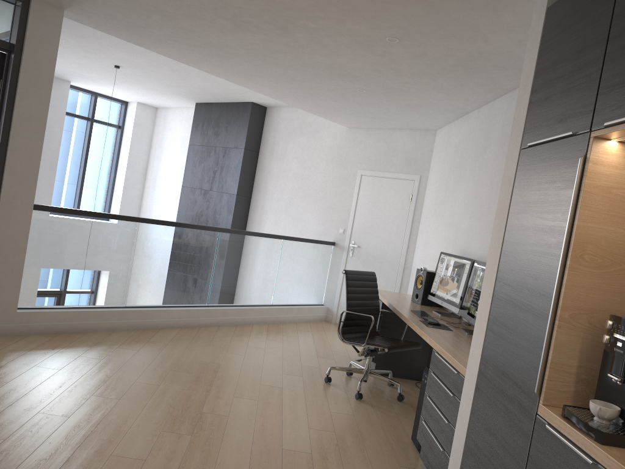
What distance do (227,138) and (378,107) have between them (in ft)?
11.7

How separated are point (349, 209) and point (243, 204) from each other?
2.04 metres

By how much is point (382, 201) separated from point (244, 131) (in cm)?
274

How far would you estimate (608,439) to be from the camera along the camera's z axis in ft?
5.61

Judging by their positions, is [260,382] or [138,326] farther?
[138,326]

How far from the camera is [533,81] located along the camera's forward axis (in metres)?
2.63

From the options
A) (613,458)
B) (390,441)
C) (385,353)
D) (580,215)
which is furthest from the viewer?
(385,353)

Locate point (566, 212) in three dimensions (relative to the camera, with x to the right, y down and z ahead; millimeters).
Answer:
(991, -87, 2109)

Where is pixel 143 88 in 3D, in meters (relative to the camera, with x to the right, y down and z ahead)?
(-2.81, -2.42, 9.00)

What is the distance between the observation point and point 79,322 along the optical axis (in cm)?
488

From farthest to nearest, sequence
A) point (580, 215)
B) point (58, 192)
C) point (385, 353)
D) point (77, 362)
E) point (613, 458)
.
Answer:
point (58, 192) → point (385, 353) → point (77, 362) → point (580, 215) → point (613, 458)

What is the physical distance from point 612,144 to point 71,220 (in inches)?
168

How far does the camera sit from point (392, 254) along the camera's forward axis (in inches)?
272

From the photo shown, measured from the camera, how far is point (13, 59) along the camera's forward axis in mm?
4209

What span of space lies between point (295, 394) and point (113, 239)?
229 centimetres

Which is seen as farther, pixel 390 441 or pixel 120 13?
pixel 120 13

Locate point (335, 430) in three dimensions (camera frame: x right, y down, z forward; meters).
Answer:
(0.15, 1.33, 3.66)

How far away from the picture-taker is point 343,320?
4.63m

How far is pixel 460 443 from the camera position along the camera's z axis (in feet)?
8.99

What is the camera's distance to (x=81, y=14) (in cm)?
443

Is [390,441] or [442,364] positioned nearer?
[442,364]

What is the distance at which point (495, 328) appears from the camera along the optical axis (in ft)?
8.42

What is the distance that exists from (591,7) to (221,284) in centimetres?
476
